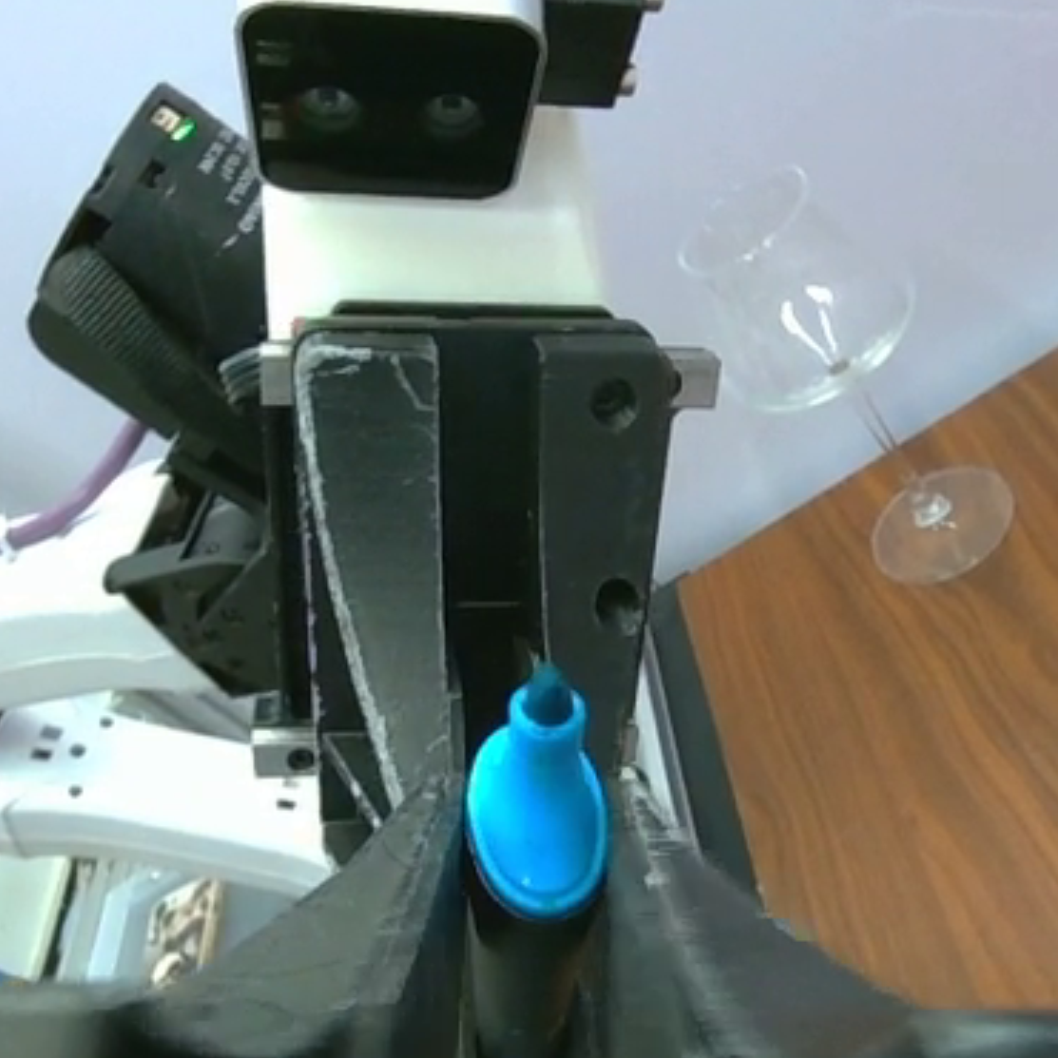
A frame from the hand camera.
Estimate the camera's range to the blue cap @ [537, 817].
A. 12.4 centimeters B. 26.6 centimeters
A

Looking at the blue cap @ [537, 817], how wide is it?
1.5 centimeters

